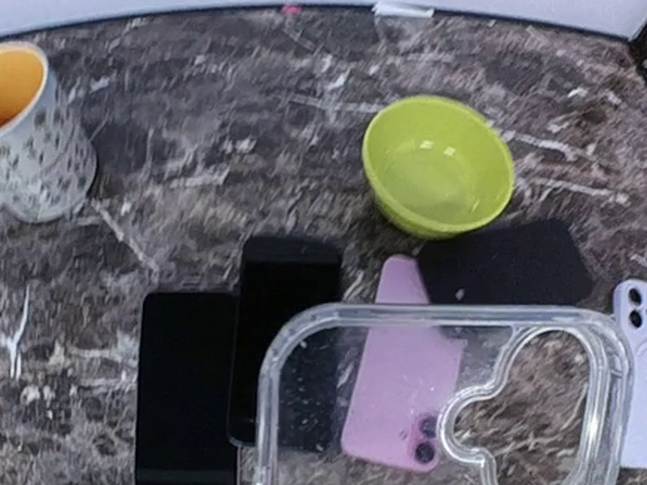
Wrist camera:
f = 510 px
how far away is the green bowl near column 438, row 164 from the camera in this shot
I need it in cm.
40.0cm
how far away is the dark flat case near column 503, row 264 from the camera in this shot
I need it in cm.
37.7cm
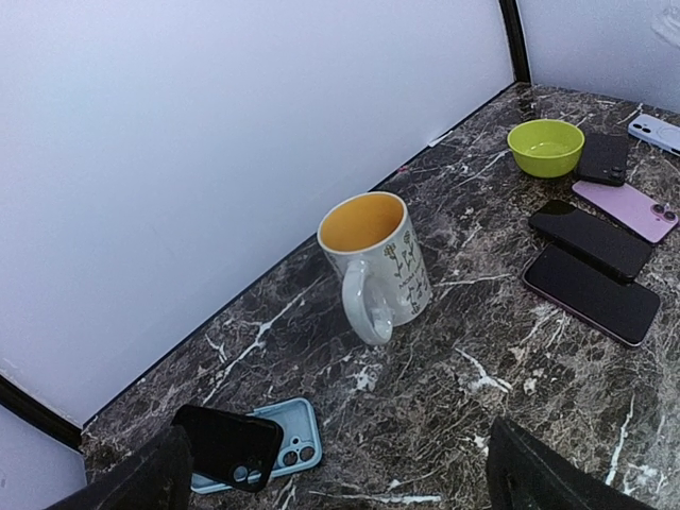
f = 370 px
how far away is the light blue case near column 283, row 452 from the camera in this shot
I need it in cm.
31.5cm
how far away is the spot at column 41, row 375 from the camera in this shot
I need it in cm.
40.9cm
